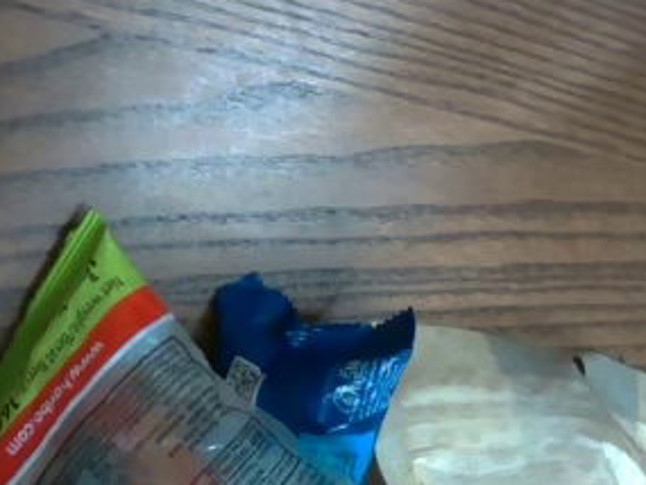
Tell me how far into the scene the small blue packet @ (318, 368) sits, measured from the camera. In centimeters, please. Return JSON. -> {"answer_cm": 18.2}
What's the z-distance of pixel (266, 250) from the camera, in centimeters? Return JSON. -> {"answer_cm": 21.4}
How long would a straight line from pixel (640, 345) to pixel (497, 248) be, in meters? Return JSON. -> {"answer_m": 0.073}
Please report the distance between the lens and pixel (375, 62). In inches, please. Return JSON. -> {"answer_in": 8.5}
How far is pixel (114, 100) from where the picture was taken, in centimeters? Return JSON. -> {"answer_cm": 19.8}
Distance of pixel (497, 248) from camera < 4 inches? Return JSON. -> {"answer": false}
